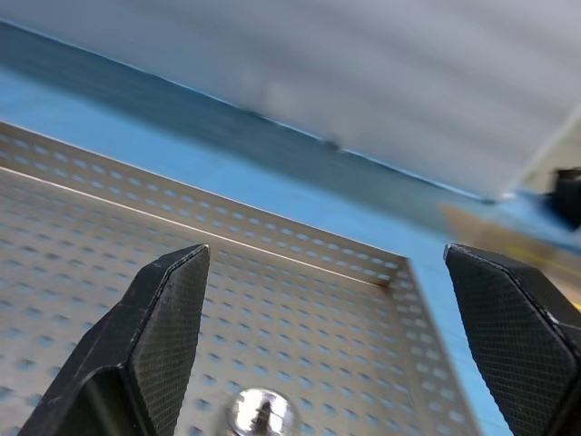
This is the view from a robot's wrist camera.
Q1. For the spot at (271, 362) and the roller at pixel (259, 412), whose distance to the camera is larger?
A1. the spot at (271, 362)

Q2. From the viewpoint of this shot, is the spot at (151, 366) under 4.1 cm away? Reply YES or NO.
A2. NO

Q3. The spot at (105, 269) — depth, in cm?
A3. about 23.5 cm

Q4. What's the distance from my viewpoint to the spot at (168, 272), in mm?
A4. about 76 mm

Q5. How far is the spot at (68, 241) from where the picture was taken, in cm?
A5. about 24.2 cm

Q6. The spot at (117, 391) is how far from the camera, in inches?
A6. about 2.2 in

